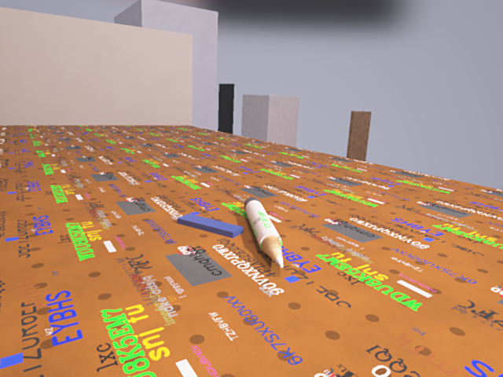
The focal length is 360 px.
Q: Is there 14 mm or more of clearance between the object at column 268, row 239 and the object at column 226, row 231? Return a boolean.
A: false
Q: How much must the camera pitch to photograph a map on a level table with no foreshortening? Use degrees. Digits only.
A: 76
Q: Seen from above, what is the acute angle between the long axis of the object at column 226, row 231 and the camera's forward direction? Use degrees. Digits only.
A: 60
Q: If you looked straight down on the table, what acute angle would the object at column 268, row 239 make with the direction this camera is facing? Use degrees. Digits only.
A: 9
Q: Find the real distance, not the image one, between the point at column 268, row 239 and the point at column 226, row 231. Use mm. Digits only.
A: 51
